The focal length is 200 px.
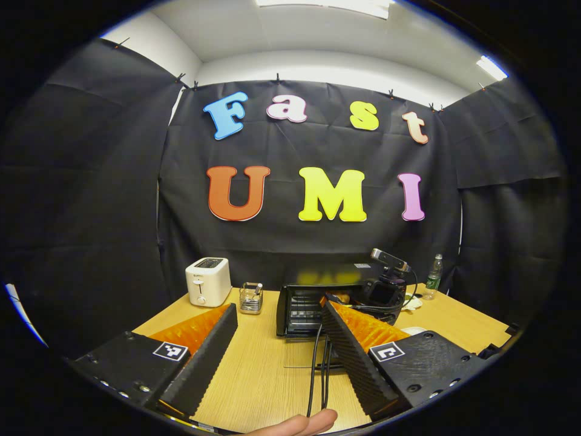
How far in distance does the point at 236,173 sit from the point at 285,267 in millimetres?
536

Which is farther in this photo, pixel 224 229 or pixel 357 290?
pixel 224 229

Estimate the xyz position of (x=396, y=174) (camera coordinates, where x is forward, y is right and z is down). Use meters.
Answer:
(0.863, 0.542, -0.257)

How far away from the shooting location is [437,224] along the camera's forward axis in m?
0.827

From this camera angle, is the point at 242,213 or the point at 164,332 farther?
the point at 242,213

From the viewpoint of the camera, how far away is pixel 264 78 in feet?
3.003

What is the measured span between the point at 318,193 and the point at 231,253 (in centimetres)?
49.5

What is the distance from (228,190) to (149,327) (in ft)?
2.330

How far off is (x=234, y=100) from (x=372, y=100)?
82.5cm

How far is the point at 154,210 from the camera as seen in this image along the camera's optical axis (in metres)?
0.757

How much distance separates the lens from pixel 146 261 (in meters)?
0.694

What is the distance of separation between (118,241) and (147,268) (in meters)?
0.217

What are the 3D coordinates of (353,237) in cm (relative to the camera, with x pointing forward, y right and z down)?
(83.4, 28.6, 9.9)

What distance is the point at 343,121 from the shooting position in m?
0.886

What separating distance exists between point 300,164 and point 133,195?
30.73 inches

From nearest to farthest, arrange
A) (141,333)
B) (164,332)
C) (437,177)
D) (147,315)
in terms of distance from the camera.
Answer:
(164,332), (141,333), (147,315), (437,177)

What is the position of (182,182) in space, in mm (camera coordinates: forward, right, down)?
(802, -511, -195)

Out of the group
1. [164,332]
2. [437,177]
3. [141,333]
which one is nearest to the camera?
[164,332]

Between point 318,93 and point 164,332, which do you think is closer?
point 164,332

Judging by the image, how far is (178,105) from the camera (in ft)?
2.627

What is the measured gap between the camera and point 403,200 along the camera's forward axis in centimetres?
84.7

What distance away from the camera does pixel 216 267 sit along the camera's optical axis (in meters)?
0.568

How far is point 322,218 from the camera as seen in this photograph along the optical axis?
0.842 meters
